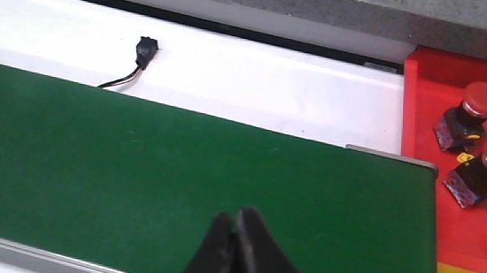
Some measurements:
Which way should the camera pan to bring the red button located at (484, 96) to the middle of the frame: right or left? right
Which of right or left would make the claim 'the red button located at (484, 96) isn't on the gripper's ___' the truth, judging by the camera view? left
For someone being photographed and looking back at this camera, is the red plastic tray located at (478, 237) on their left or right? left
